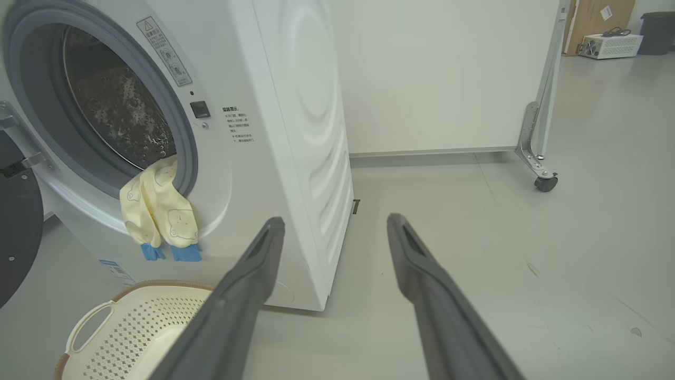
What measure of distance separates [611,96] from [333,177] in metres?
1.536

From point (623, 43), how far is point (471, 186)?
77.49 inches

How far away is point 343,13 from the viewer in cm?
74.0

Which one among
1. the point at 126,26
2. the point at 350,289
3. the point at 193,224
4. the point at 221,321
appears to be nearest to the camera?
the point at 221,321

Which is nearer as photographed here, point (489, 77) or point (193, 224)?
point (193, 224)

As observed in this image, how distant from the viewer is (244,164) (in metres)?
0.356

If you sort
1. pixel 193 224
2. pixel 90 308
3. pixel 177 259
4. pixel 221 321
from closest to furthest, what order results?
pixel 221 321 < pixel 193 224 < pixel 177 259 < pixel 90 308

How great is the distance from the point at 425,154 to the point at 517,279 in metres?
0.581

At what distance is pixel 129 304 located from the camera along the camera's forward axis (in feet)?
1.755

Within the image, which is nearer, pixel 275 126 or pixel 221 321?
pixel 221 321

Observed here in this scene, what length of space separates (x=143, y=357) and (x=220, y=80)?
2.039ft

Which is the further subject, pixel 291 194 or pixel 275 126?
pixel 291 194

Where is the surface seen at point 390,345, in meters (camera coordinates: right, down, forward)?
(0.102, 0.304, 0.503)

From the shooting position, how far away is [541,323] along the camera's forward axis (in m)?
0.489

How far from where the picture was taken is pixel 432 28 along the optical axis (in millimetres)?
735

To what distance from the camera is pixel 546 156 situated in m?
0.924

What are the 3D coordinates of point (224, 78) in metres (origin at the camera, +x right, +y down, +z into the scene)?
(-0.127, -0.124, 0.292)

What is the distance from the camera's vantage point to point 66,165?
469 mm

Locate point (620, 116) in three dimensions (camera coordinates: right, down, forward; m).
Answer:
(1.205, -0.308, 1.060)

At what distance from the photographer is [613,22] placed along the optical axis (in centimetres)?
168.9

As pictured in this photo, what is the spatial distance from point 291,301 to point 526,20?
0.946 m

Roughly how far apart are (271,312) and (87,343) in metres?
0.345

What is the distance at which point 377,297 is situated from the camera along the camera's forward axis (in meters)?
0.590
